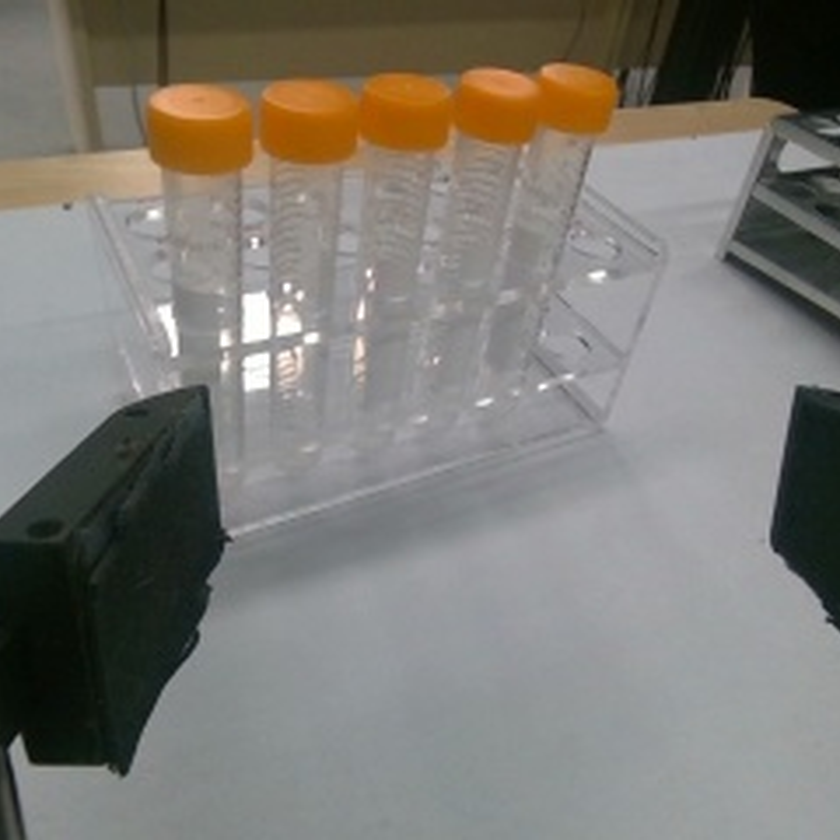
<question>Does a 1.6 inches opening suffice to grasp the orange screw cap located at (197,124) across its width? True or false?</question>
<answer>True.</answer>
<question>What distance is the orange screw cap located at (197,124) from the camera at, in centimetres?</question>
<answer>14 centimetres.</answer>
